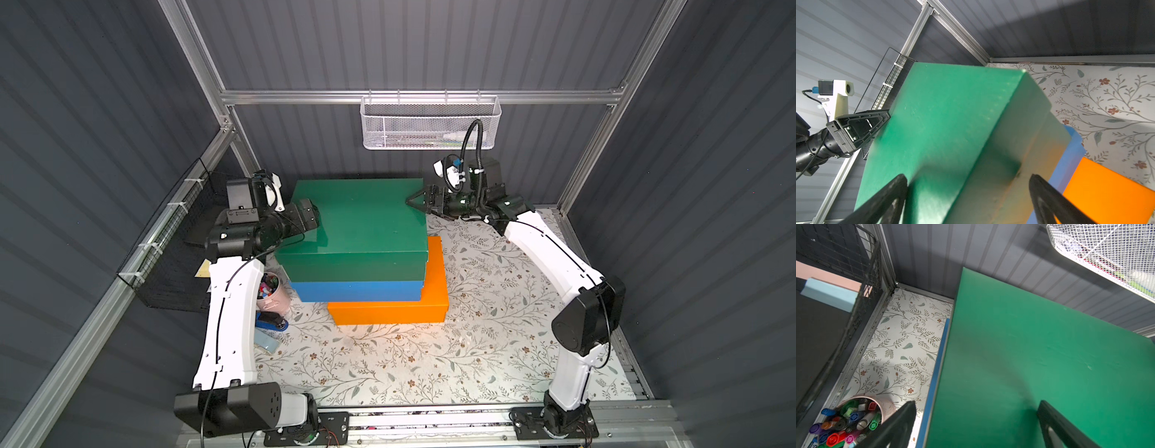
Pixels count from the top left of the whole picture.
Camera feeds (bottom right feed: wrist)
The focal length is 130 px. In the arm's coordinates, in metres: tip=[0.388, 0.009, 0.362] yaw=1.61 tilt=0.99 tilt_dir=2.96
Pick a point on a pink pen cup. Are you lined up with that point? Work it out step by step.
Pink pen cup: pixel (884, 405)
Going straight down, the gripper lands at: (975, 407)
Error right in the picture ≈ -0.126 m
Error up in the picture ≈ 0.002 m
Picture right, in the arm's axes = (cos(yaw), sin(yaw)) = (cos(1.61), sin(1.61)) = (-0.039, 0.999)
Picture up, in the arm's axes = (-sin(yaw), cos(yaw)) = (-0.999, -0.039)
Move = error right × picture right + error up × picture up = -0.126 × (-0.039, 0.999) + 0.002 × (-0.999, -0.039) = (0.003, -0.126) m
Target = tip + move = (0.388, 0.009) + (0.003, -0.126) = (0.391, -0.117) m
Distance to move = √(0.003² + (-0.126)²) = 0.126 m
Lined up (within 0.02 m)? 0.126 ≥ 0.02, so no
